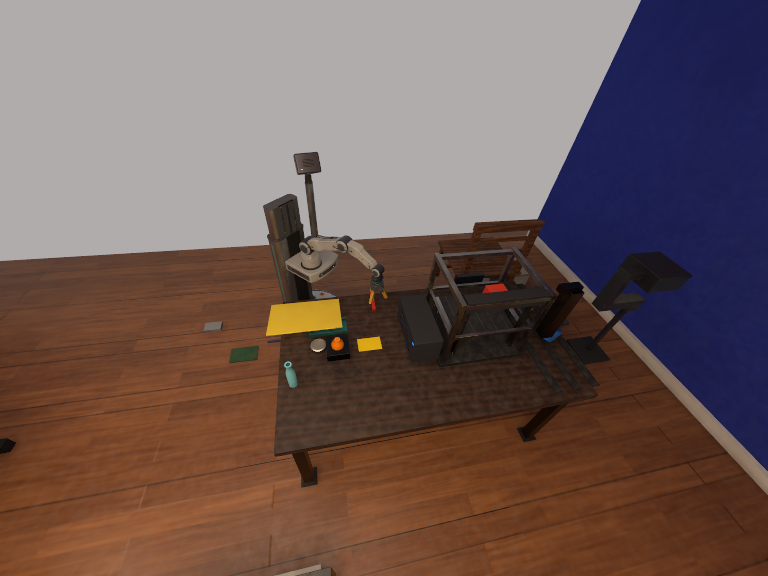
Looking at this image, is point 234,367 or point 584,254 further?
point 584,254

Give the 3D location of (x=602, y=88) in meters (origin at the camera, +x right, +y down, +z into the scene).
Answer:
(2.193, -2.002, 3.004)

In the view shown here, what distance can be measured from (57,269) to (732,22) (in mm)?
6120

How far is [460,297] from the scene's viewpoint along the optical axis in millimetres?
1429

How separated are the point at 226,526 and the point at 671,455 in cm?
302.2

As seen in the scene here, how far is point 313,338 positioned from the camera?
1810mm

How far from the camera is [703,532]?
184.5cm

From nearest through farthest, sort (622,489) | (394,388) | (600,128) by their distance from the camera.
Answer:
(394,388) < (622,489) < (600,128)

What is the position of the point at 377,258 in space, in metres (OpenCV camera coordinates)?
(-0.078, -0.355, 3.603)

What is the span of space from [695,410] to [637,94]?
273.6 centimetres

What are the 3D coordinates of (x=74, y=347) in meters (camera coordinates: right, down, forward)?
(-2.573, 0.495, 2.489)

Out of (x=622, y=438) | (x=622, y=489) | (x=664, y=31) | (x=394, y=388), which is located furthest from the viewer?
(x=664, y=31)

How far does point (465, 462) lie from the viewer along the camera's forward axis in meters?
2.045

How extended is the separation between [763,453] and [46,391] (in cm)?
516.2

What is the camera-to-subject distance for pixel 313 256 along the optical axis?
2.096 meters

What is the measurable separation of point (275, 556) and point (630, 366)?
310.9 centimetres

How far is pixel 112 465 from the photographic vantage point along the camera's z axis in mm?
1904

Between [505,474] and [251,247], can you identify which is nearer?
[505,474]

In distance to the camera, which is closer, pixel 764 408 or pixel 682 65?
pixel 764 408

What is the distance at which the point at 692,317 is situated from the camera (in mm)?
2430

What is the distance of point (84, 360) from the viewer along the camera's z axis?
7.908 ft

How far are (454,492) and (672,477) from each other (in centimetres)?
154.0

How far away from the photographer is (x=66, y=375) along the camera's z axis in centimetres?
231.1
